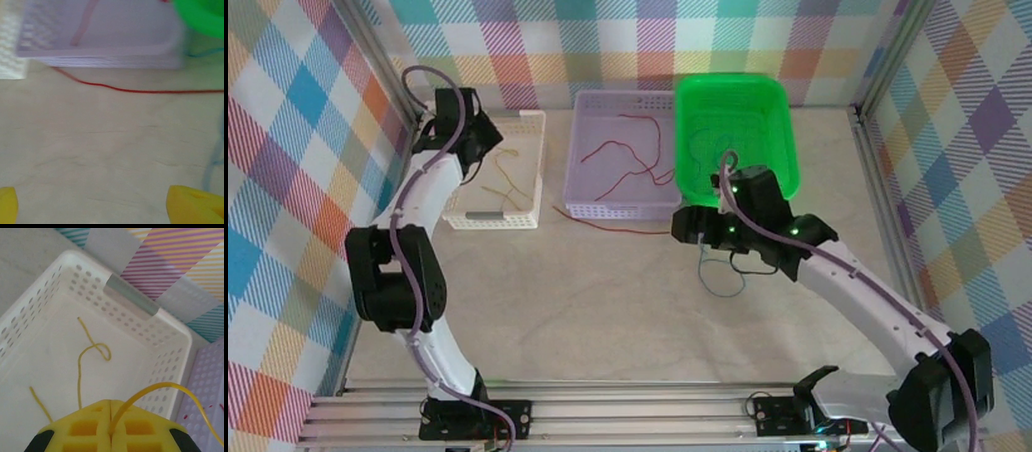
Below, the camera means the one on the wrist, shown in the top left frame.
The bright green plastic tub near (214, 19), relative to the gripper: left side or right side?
right
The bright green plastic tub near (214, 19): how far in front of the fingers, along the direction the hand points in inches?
4.4
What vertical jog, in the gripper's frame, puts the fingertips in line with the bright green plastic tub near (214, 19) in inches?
up: 2.9
